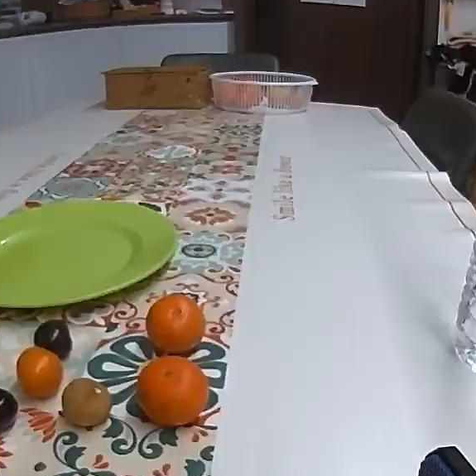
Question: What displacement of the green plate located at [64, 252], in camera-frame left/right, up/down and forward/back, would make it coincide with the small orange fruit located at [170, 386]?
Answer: Right 11.6 cm; down 9.1 cm; back 20.0 cm.

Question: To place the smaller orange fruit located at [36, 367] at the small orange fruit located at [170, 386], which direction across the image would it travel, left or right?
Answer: Right.

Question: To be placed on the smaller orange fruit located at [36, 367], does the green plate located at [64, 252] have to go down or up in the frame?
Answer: Down.

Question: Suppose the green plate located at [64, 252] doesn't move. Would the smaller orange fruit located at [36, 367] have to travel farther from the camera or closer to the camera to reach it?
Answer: Farther.

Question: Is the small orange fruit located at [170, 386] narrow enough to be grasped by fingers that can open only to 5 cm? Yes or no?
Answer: Yes.

